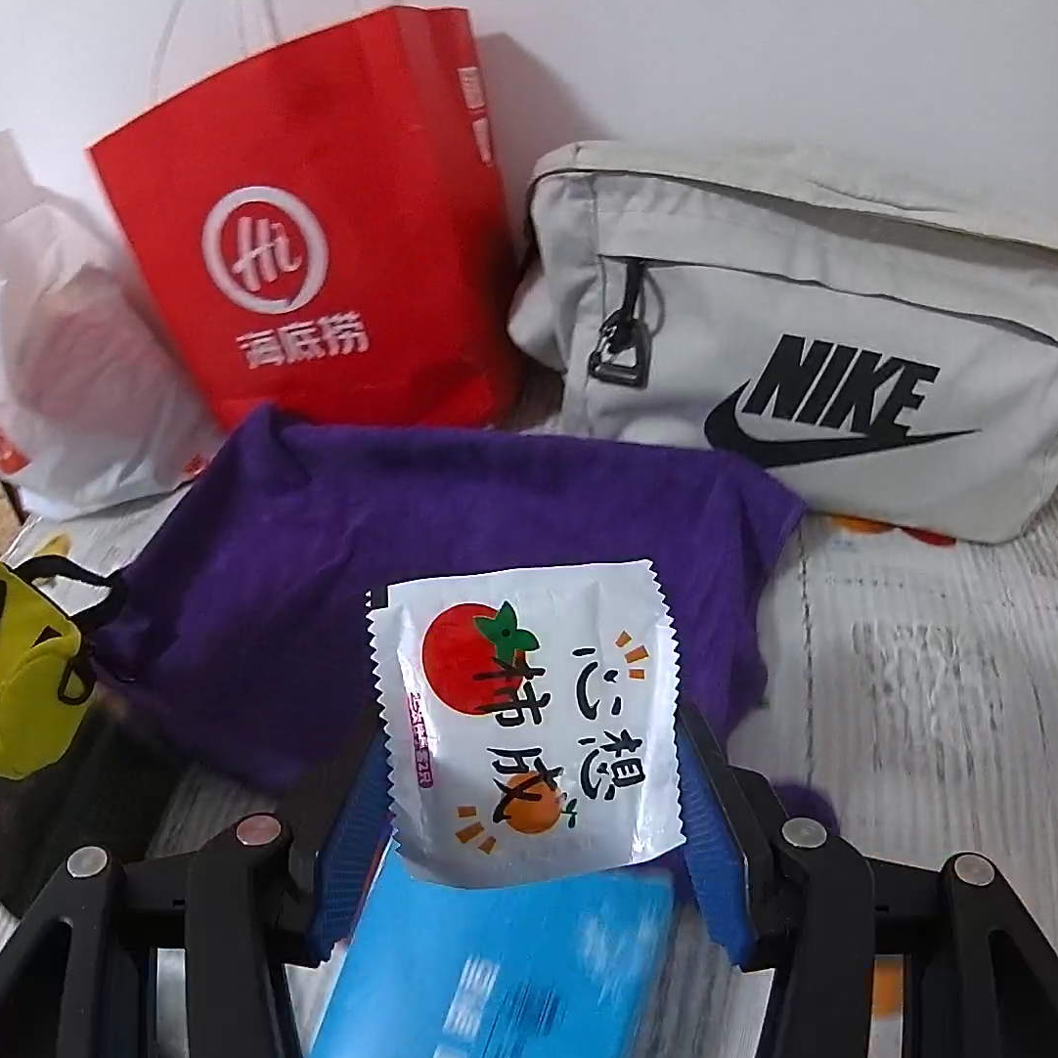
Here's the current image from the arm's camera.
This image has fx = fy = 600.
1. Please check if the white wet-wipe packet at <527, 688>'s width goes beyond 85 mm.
no
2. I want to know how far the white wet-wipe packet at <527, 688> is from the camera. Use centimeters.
11.0
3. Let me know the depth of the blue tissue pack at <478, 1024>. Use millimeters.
125
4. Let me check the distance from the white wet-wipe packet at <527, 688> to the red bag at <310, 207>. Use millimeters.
295
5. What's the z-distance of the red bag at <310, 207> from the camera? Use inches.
10.7
